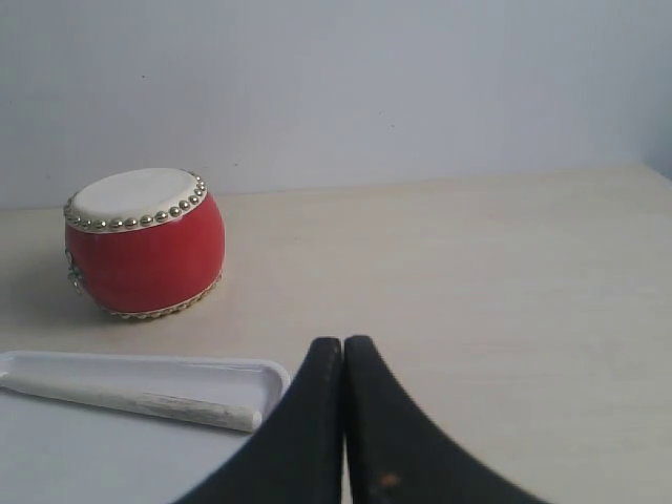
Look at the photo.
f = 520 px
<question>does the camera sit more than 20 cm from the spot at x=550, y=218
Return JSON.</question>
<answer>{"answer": true}</answer>
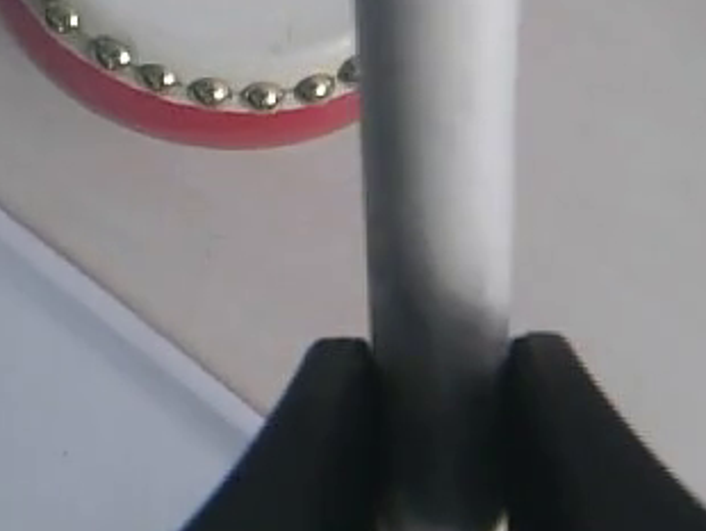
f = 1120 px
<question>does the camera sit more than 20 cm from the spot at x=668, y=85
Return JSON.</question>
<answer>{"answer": true}</answer>
